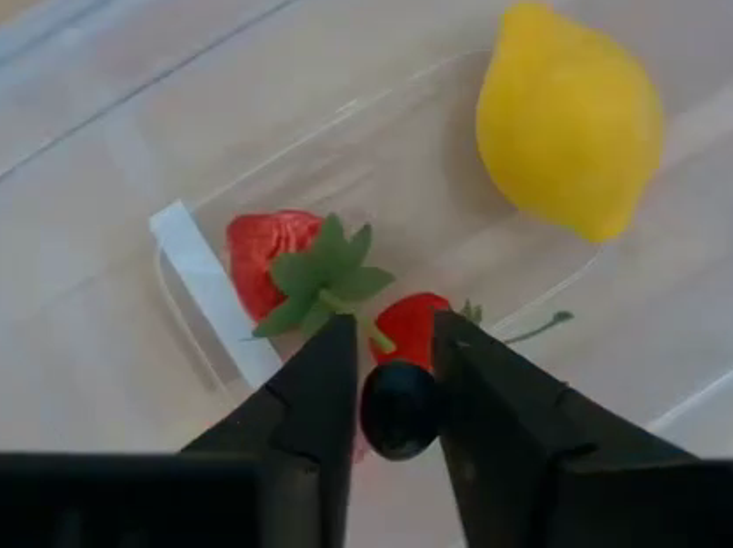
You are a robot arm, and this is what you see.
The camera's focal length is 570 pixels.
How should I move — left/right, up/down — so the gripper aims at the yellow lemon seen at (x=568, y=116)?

right 5.0 cm, then up 3.6 cm

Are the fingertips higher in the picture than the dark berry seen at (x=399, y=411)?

yes

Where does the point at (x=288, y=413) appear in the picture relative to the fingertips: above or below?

below

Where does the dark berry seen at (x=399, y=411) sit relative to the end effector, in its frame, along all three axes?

right 0.1 cm, then down 0.0 cm, then back 2.3 cm

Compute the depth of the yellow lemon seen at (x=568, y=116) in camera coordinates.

14.0 cm

